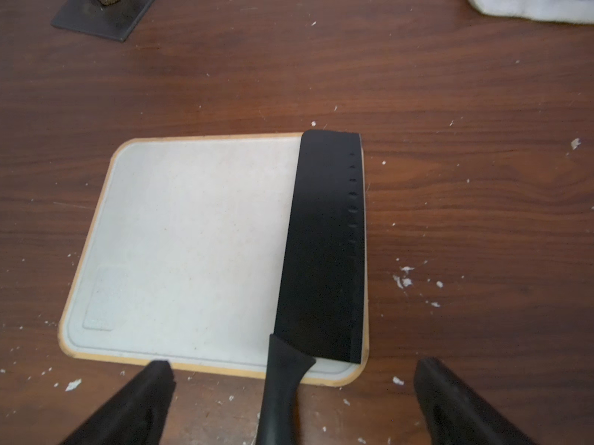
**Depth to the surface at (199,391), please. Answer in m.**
I'd say 0.191 meters.

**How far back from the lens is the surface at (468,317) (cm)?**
Somewhere near 19.5 centimeters.

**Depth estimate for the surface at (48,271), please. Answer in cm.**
Approximately 23.4 centimeters.

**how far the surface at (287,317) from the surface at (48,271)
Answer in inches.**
approx 9.6 inches

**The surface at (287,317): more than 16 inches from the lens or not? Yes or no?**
No.

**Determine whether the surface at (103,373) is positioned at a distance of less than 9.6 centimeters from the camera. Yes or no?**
No.

